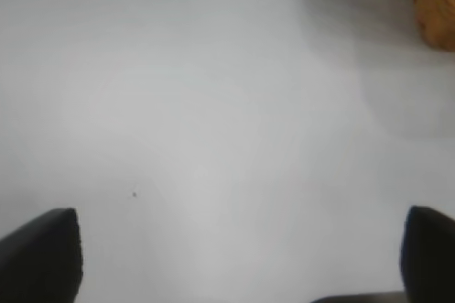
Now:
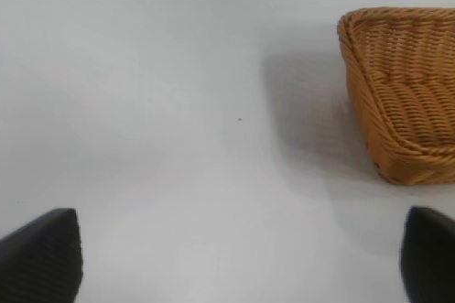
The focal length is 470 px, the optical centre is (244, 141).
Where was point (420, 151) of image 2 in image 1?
out of view
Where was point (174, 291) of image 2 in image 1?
[175, 167]
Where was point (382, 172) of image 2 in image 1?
[427, 35]
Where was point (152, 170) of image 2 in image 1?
[147, 17]
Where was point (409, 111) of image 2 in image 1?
out of view
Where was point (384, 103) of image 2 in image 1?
out of view
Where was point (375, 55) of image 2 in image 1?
out of view
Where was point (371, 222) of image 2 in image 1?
[403, 95]
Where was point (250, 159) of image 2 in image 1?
[267, 8]
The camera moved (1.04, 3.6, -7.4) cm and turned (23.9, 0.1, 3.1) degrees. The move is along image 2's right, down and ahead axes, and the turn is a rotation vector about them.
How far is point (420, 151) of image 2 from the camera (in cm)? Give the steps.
Match in image 1: out of view, so can't triangulate
Estimated depth ≈ 36.6 cm
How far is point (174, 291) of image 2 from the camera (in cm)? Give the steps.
Match in image 1: (175, 167)
Lens distortion: small
Corrected for the turn = (175, 167) rotated by (-23.9, -0.1, -3.1) degrees = (173, 386)
Disparity in y = 386 - 291 = 95 px
Pixels from centre = 386 - 141 = 245 px
Depth = (focal length × move down - pixels from centre × move ahead) / disparity = (470 × 3.6 - 245 × (-7.4)) / 95 = (1692 - (-1813)) / 95 = 3505 / 95 = 36.9 cm
